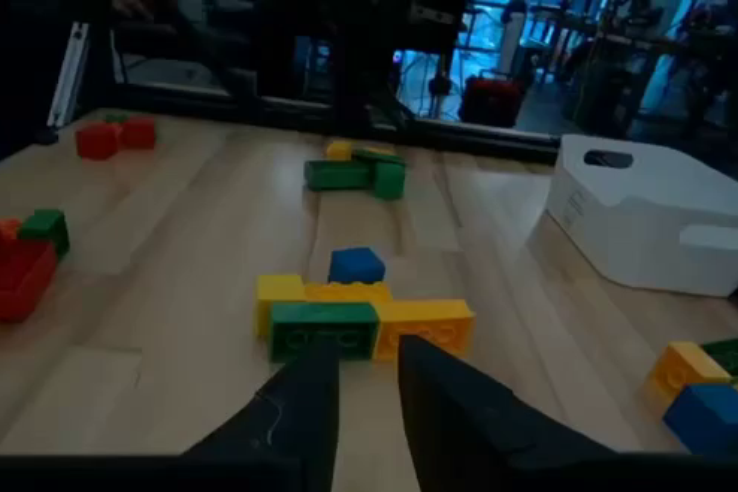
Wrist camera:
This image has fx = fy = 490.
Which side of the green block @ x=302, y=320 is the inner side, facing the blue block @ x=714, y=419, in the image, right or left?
Right.
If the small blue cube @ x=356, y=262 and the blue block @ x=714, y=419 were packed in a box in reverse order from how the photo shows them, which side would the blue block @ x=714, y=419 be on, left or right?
Left.
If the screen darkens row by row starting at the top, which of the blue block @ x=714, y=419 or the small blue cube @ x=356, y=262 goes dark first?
The small blue cube.
